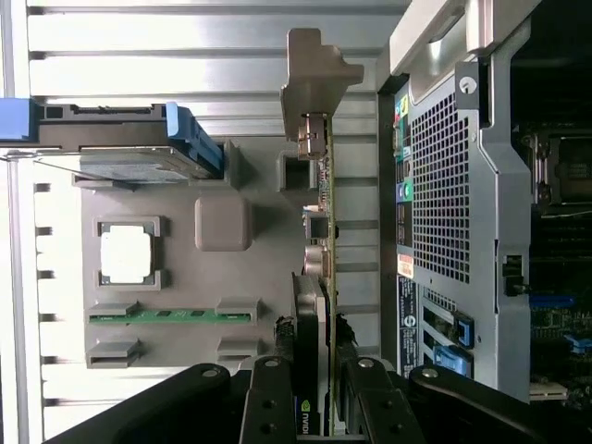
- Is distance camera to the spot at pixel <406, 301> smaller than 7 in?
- nope
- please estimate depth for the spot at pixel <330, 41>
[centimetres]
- 33.5 cm
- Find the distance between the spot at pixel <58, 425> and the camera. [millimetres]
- 339 mm
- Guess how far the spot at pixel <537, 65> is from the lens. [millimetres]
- 318 mm
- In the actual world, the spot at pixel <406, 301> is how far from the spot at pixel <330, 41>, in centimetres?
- 24.7 cm
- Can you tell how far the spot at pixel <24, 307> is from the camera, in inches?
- 13.1 in
